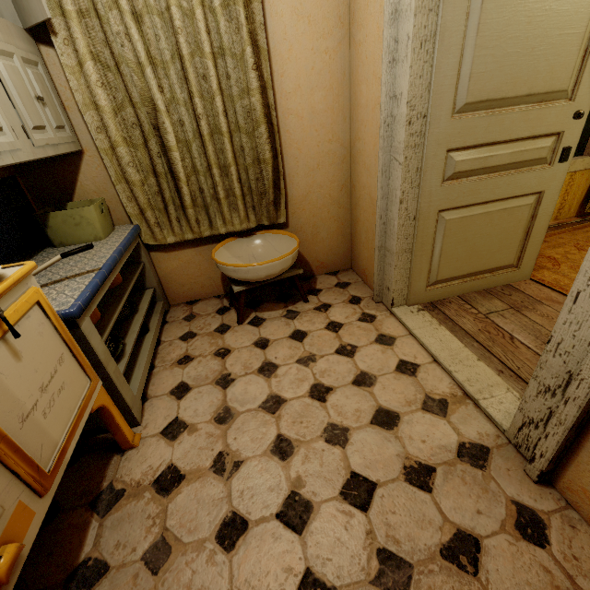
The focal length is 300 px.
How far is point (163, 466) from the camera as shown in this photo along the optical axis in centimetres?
147

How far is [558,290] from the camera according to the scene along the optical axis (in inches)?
92.0

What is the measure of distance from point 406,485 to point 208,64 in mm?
2602

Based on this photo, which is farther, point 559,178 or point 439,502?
point 559,178

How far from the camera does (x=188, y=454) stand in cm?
151

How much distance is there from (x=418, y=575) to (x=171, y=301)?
254 cm

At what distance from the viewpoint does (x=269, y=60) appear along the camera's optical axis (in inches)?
80.6

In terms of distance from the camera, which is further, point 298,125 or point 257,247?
point 257,247

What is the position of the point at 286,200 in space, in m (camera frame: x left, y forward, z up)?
(0.08, 2.55, 0.82)

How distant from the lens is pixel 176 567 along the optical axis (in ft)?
3.69

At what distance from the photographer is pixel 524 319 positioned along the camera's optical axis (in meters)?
2.10

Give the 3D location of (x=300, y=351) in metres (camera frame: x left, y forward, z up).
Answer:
(-0.04, 2.06, -0.40)

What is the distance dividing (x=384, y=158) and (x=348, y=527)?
196cm

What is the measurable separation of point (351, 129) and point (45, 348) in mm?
2413

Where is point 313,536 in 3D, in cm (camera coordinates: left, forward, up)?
(-7, 116, -95)

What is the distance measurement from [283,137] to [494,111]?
139 centimetres

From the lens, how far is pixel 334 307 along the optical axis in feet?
8.11

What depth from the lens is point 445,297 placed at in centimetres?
235

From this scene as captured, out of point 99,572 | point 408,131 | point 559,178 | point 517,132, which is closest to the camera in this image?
point 99,572

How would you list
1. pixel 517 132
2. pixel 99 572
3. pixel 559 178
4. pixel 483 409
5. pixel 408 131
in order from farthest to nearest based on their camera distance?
1. pixel 559 178
2. pixel 517 132
3. pixel 408 131
4. pixel 483 409
5. pixel 99 572

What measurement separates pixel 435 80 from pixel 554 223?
2.87 metres

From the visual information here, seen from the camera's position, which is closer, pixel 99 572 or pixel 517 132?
pixel 99 572

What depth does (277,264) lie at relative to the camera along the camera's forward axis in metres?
2.09
